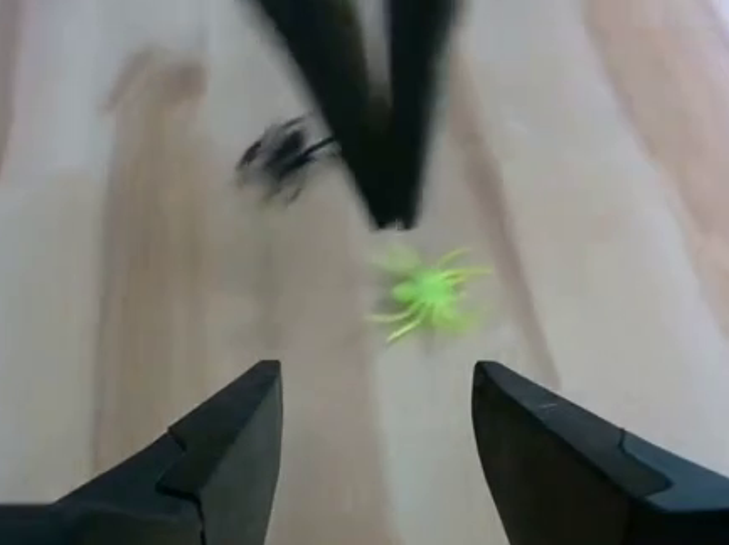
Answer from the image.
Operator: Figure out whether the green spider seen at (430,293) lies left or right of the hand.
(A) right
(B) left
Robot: A
